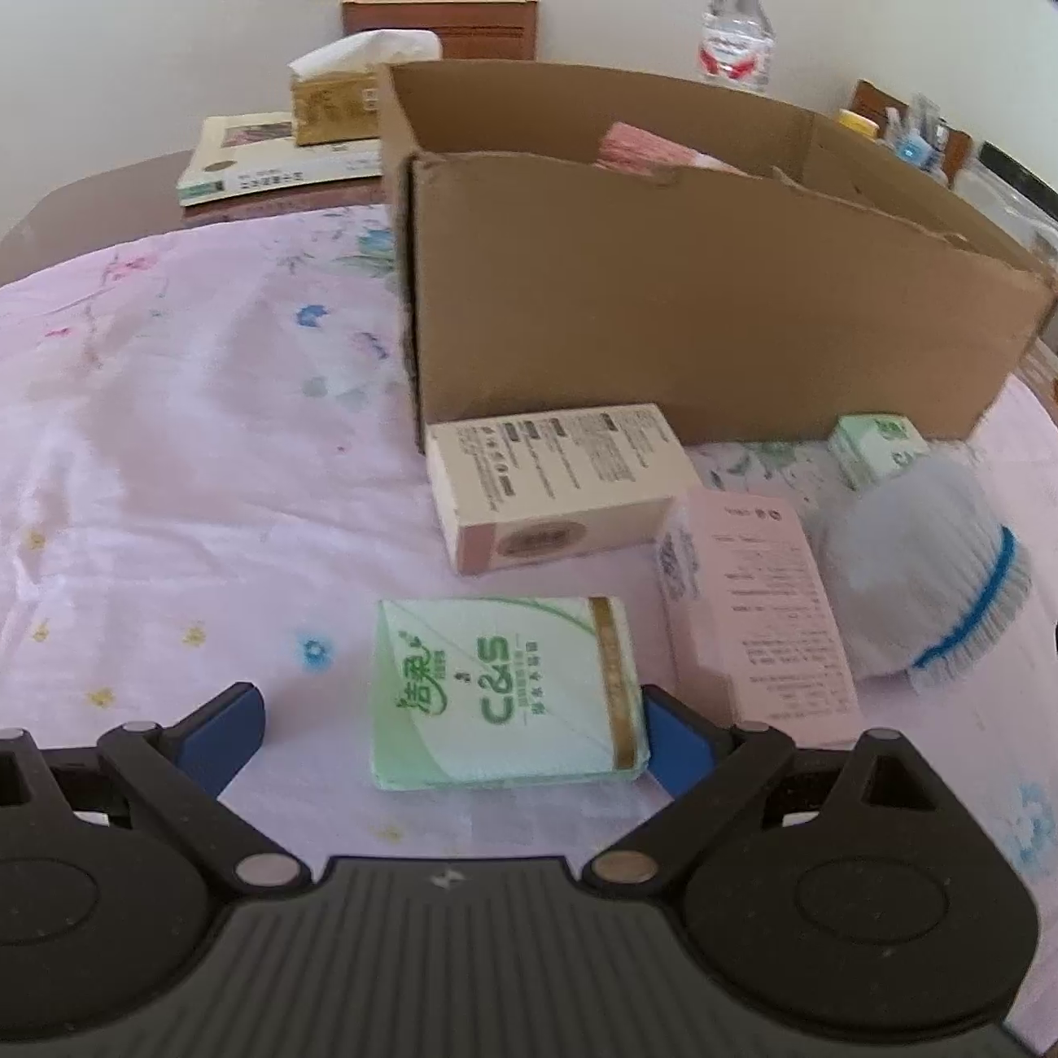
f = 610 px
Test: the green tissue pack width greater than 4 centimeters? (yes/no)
Yes.
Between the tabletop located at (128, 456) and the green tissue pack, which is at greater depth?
The tabletop.
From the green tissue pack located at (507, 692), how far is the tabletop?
16.6 centimeters.
